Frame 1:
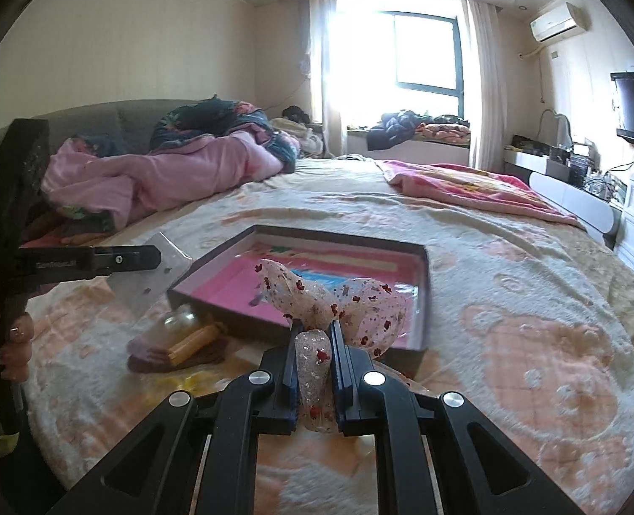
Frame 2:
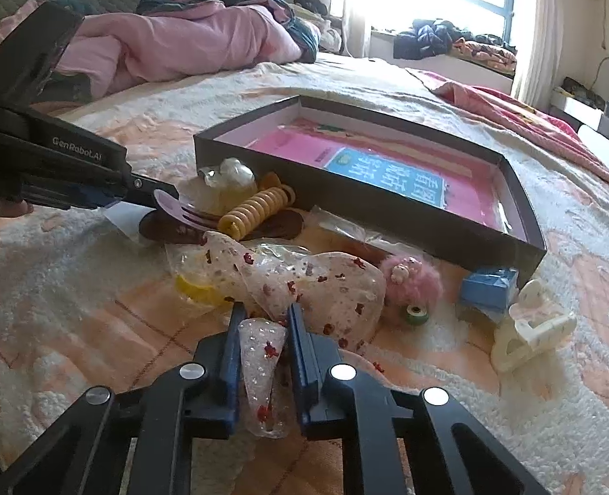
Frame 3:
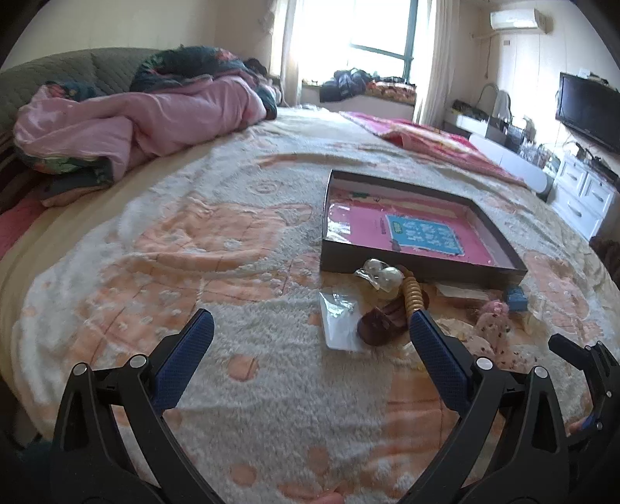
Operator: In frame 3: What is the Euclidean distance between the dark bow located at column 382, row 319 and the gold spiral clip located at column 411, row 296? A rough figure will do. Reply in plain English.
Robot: I'd say 5 cm.
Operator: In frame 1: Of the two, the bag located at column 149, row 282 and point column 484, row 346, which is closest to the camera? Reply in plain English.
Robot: Going with the bag located at column 149, row 282.
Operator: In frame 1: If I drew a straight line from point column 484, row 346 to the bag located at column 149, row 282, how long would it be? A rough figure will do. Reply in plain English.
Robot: Roughly 33 cm.
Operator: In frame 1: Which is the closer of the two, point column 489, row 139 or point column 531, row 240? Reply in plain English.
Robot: Point column 531, row 240, it seems.
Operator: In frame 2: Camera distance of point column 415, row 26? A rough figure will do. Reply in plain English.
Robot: 214 cm from the camera.
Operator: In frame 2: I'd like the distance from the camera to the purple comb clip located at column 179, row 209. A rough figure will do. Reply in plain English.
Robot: Maybe 17 cm.
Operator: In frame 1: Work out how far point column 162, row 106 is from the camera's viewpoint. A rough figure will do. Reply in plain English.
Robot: About 136 cm from the camera.
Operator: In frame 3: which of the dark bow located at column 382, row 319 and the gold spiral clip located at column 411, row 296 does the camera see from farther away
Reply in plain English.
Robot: The gold spiral clip, by depth.
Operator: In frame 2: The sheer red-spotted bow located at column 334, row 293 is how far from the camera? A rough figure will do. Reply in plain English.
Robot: I'd estimate 13 cm.
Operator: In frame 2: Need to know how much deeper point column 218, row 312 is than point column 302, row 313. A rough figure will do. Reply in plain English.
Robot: My estimate is 2 cm.
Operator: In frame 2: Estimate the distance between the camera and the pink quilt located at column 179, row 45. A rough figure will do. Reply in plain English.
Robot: That's 62 cm.
